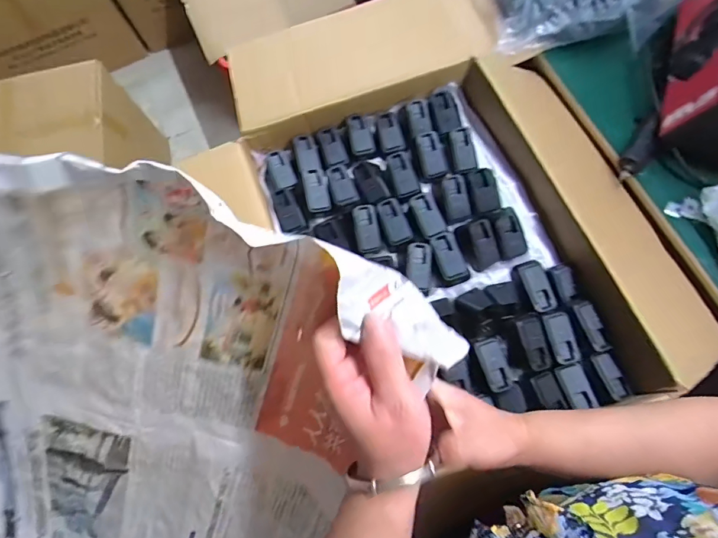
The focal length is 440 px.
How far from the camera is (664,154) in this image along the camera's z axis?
614 mm

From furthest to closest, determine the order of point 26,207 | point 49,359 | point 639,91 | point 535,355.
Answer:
1. point 639,91
2. point 535,355
3. point 49,359
4. point 26,207

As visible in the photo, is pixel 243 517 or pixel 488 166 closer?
pixel 243 517

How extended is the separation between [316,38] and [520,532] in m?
0.660

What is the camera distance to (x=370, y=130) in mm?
673

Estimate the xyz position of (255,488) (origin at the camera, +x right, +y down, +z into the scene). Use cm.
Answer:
(-9.4, 20.0, 40.6)

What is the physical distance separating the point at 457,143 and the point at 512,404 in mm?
355

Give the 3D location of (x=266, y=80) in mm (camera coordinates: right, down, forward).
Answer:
(-137, -280, 659)

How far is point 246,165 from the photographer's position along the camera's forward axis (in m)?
0.621

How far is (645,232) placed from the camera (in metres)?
0.622

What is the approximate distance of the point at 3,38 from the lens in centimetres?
130.2

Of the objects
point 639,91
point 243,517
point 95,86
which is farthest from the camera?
point 95,86

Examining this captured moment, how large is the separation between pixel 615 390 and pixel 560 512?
1.058ft

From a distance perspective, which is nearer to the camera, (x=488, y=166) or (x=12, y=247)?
(x=12, y=247)

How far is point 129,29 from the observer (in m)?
1.465

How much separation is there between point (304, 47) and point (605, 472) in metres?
0.644

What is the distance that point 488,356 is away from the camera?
545mm

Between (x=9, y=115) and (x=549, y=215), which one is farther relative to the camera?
(x=9, y=115)

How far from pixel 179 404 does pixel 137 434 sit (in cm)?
5.1

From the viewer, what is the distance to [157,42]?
4.999 feet

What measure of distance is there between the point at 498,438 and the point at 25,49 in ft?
5.619

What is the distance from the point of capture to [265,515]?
41.1 centimetres

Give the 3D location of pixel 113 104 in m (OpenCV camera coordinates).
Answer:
(-0.660, -0.442, 1.193)
